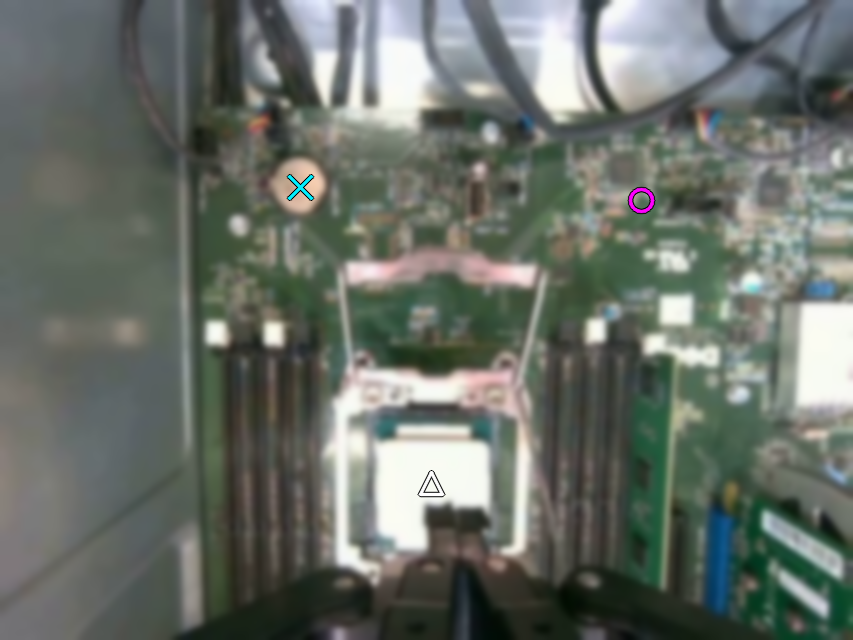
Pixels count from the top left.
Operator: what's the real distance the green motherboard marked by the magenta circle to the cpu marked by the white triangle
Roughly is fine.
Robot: 5 inches.
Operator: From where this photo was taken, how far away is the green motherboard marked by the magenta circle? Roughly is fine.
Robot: 8 inches.
